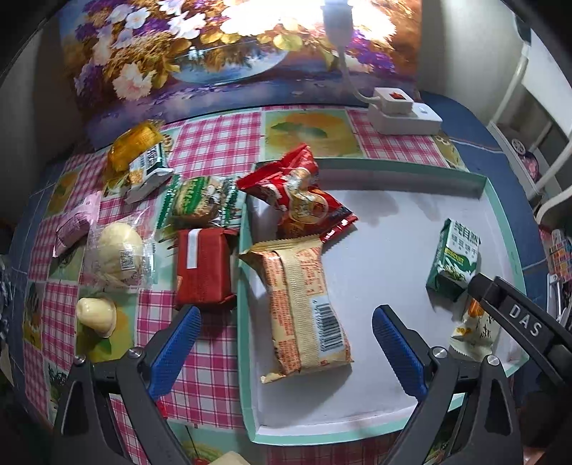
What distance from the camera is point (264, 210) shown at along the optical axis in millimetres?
204

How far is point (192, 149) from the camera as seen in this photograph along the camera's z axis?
25.1 centimetres

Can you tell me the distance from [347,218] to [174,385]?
8.46 inches

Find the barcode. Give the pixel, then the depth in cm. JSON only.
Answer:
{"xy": [329, 325], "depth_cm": 13.3}

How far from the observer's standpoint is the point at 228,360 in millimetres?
156

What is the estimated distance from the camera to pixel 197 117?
28.4 centimetres

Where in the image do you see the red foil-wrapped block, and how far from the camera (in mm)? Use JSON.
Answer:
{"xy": [203, 268], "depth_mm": 161}

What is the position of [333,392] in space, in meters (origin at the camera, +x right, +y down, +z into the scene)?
(0.038, 0.114, 0.140)

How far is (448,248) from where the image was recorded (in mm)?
153

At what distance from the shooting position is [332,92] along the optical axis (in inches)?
10.17

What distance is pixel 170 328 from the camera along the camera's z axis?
83mm

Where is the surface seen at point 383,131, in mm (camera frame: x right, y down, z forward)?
(131, -152, 243)

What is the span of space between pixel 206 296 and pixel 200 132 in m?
0.23

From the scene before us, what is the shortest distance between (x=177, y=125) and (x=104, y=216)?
179 mm

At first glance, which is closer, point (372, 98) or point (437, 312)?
point (437, 312)

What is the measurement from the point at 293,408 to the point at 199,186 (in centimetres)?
21.5

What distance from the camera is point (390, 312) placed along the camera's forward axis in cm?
9.6

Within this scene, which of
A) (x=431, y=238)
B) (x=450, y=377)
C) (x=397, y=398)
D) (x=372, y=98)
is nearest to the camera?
(x=450, y=377)

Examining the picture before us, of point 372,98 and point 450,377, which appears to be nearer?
point 450,377

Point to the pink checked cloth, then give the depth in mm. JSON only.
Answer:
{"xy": [214, 146], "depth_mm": 248}
